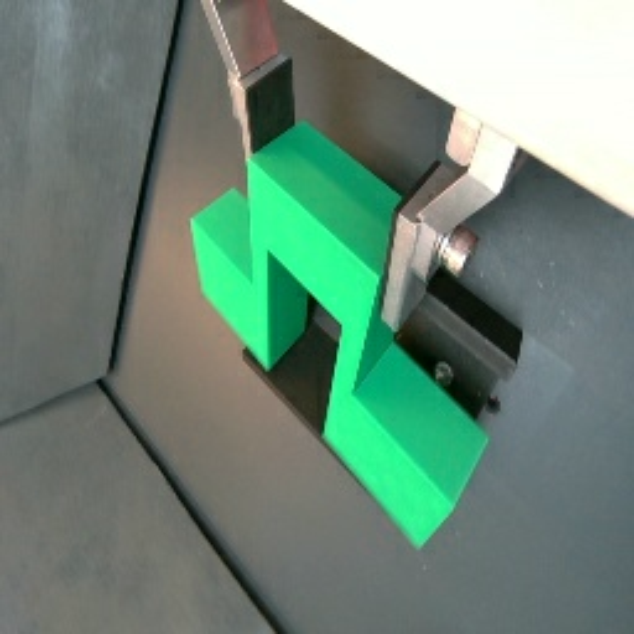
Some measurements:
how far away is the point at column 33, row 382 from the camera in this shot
About 0.349 metres from the camera.
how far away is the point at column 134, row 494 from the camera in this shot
About 0.330 metres from the camera.
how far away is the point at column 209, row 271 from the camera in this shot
About 0.214 metres from the camera.
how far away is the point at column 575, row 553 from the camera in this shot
About 0.184 metres from the camera.
